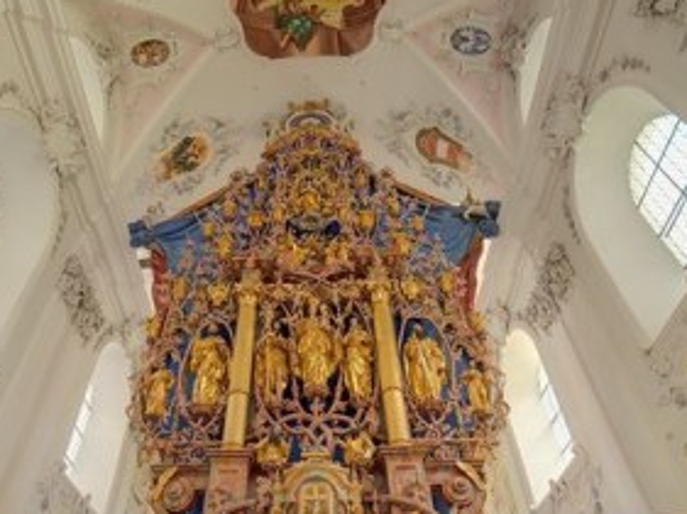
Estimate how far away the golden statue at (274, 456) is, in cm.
551.6
